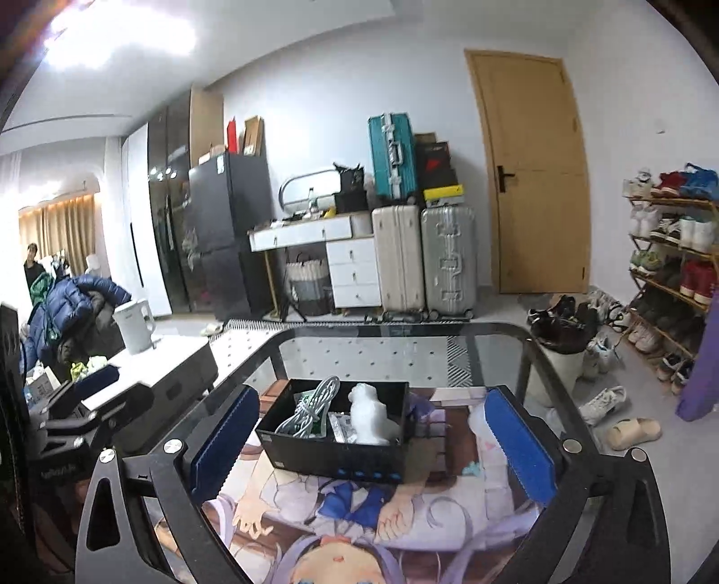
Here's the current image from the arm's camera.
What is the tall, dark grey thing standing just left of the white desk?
A refrigerator
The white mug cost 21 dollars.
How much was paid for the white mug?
The white mug cost 21 dollars.
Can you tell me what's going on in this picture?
A gripper with blue pads is over a table with an anime-print mat and a black box of small items, in a room with luggage, a desk, a door and a rack of shoes.
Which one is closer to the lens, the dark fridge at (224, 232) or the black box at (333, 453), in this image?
The black box.
